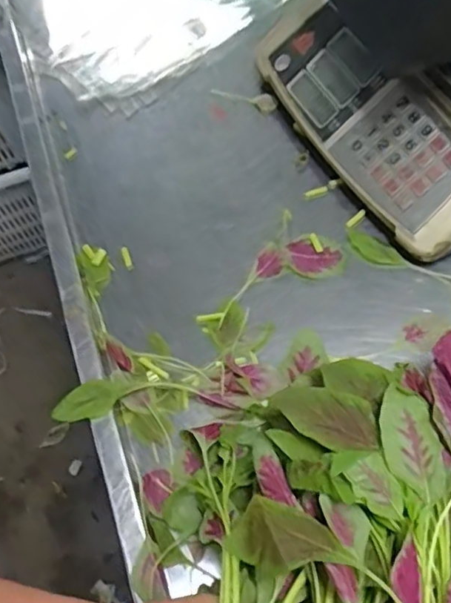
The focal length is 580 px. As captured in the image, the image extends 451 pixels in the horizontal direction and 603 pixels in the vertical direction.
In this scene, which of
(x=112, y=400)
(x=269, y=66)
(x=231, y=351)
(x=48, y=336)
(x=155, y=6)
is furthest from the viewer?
(x=48, y=336)

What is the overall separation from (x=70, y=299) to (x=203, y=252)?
0.495 feet

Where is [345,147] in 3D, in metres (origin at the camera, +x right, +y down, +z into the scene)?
(0.133, -0.160, 0.656)

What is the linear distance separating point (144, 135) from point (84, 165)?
7.8 cm

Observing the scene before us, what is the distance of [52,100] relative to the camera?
0.77 m

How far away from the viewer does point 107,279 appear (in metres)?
0.62

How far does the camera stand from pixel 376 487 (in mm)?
367

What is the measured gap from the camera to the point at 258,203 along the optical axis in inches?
26.48

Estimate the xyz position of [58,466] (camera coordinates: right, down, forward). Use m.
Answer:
(-0.363, 0.369, 1.278)

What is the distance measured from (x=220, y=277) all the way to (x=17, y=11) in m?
0.45

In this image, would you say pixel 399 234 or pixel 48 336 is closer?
pixel 399 234

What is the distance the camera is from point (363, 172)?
25.15 inches

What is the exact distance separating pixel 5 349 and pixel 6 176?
0.39m

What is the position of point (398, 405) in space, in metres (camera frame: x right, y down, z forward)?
(0.134, 0.082, 0.433)

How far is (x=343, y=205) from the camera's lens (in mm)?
656

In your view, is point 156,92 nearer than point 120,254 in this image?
No

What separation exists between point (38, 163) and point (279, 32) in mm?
327

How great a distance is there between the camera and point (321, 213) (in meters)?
0.65

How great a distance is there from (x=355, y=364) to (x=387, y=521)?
0.489 feet

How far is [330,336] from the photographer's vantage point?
1.875ft

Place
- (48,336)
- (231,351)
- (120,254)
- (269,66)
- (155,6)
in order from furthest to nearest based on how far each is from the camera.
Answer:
(48,336)
(155,6)
(269,66)
(120,254)
(231,351)

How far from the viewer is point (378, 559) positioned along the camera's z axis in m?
0.36

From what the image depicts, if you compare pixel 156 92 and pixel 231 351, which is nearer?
pixel 231 351
